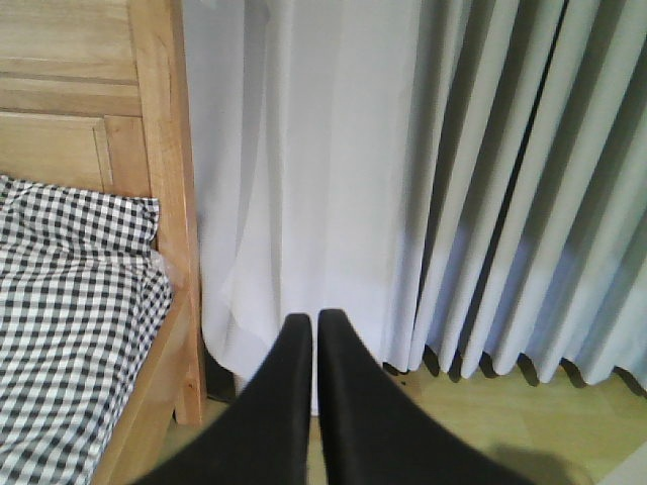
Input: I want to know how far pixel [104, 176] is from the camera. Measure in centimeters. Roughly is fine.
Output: 89 cm
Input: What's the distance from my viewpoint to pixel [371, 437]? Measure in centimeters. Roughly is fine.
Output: 7 cm
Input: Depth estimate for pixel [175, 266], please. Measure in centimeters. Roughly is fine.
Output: 96 cm
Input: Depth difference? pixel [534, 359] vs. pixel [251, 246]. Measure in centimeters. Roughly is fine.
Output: 34 cm
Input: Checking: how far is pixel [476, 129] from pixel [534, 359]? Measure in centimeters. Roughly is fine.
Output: 71 cm
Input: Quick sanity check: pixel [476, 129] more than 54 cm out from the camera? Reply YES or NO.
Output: YES
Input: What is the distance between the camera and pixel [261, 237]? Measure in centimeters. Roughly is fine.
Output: 101 cm
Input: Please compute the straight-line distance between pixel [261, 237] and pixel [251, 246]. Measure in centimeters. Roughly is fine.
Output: 3 cm
